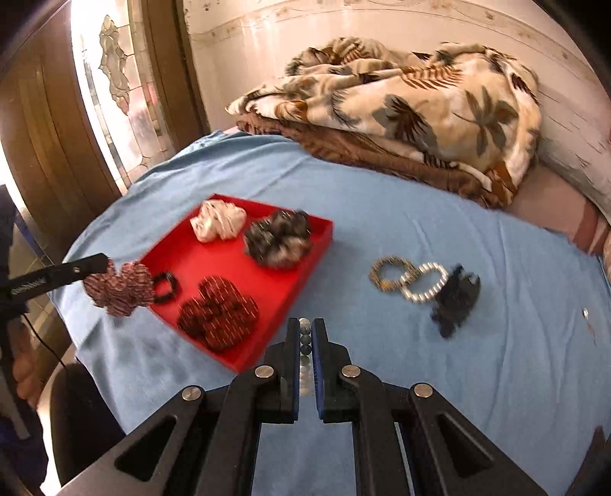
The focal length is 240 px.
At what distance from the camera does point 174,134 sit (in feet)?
3.032

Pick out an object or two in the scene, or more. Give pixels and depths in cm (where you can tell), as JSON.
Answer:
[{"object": "folded leaf-print blanket", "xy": [412, 111], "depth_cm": 36.0}, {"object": "silver-white bead bracelet", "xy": [426, 282]}, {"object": "dark red scrunchie", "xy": [218, 311], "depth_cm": 24.4}, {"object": "pearl bead string", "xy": [306, 340]}, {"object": "door", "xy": [46, 126]}, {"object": "gold bracelet", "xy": [390, 275]}]

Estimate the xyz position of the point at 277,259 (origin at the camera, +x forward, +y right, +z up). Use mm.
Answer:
(293, -30, 5)

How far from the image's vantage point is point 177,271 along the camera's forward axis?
1.062 ft

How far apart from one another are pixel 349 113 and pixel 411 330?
450mm

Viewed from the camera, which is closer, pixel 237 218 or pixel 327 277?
pixel 327 277

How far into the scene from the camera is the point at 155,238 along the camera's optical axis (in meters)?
0.387

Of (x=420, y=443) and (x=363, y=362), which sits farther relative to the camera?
(x=363, y=362)

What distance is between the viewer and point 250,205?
1.256 ft

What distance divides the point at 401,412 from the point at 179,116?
1316mm

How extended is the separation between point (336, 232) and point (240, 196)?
0.722ft

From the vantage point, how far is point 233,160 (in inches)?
22.76

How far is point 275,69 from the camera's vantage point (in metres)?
0.745

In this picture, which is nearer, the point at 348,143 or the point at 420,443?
the point at 420,443

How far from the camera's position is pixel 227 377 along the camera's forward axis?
220mm

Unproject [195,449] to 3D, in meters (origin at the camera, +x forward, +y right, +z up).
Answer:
(0.047, -0.031, -0.054)

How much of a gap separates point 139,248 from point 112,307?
233 millimetres

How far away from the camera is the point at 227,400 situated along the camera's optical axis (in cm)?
5.9
